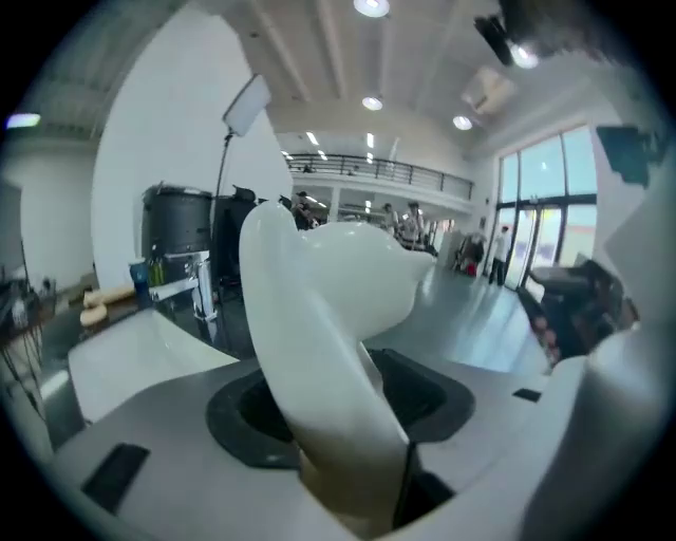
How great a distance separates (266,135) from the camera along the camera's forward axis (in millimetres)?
2420

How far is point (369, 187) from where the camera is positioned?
563.0cm

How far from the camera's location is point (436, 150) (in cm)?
479.4

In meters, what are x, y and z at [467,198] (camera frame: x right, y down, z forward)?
(4.884, -2.855, 4.912)

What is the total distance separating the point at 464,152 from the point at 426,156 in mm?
1559

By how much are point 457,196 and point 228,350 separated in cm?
743.5

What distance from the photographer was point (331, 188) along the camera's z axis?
234.01 inches

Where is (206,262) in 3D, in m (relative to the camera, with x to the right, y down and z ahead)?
(-0.347, -0.024, 0.341)

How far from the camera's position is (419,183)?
5.477m

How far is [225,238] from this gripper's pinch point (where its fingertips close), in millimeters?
2101

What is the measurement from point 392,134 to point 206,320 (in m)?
7.791

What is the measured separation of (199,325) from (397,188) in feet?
21.703

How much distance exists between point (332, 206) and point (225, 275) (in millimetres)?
5016

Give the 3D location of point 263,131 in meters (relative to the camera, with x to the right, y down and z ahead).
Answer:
(-1.466, -2.656, 2.264)

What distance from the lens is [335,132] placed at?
557.0 cm

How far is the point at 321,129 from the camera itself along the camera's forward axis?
5.524 metres

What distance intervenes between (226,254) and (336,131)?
704.8 cm

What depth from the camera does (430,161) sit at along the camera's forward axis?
504.9 cm

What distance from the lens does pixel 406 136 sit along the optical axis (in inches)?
195.84
